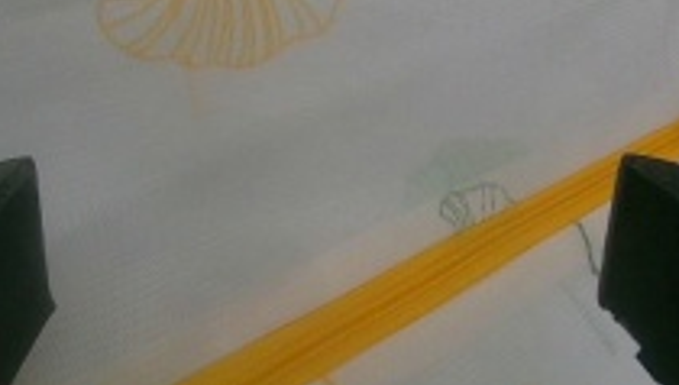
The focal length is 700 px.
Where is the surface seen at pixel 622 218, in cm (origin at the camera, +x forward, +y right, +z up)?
(10.0, 3.8, -0.3)

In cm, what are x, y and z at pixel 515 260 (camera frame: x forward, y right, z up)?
(16.8, 4.0, -1.5)

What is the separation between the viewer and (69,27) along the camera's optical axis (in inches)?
5.32

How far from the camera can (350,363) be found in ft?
0.45

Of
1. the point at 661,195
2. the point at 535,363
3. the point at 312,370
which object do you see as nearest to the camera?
the point at 661,195

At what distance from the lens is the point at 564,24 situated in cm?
21.2

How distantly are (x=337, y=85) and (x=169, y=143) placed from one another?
4.5cm

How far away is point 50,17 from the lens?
0.13 metres

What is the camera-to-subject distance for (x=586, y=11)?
0.22 metres

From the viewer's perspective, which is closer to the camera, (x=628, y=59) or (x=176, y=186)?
(x=176, y=186)

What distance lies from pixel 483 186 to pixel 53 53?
102mm

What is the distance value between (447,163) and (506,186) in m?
0.02

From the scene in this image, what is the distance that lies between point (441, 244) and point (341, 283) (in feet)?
0.09

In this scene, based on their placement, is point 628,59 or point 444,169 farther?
point 628,59

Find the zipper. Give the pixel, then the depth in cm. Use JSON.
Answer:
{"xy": [379, 308], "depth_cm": 14.5}

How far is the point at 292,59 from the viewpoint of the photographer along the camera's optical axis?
6.25 inches

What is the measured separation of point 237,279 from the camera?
132 mm

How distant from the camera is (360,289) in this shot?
144 mm
